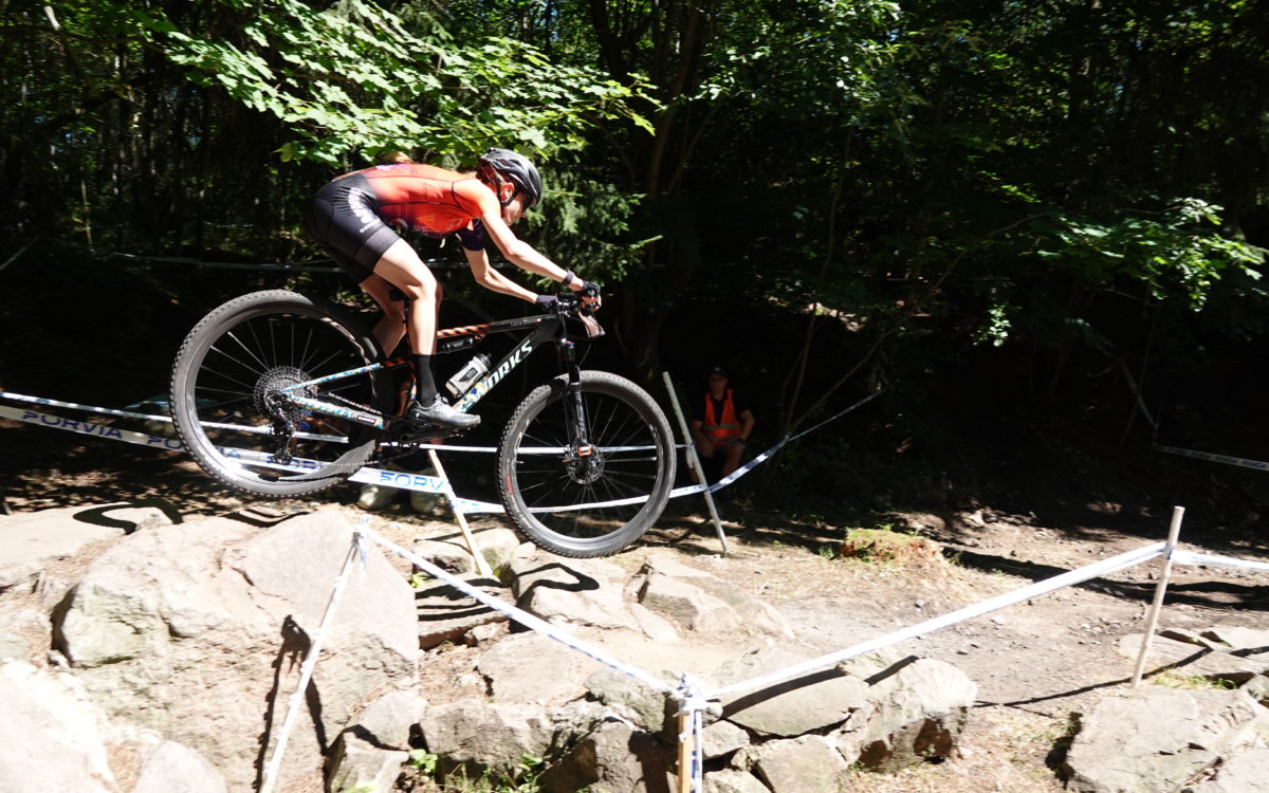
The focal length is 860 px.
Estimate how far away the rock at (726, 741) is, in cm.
375.8
